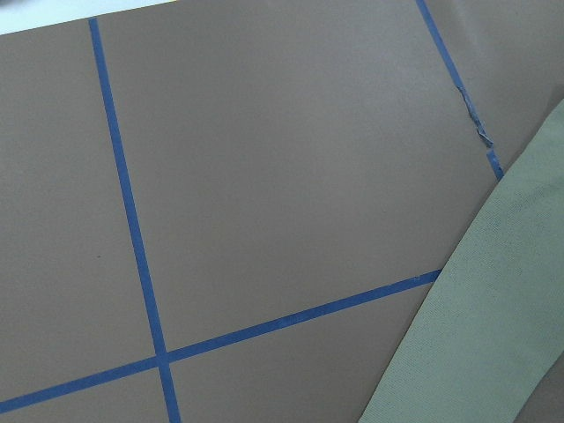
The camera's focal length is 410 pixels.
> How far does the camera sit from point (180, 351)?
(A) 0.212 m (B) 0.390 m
B
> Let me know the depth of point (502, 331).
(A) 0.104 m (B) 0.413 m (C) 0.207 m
B
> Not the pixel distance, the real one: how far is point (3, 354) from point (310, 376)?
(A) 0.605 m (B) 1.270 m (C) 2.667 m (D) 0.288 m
D
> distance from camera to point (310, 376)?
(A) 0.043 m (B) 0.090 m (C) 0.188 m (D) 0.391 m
D
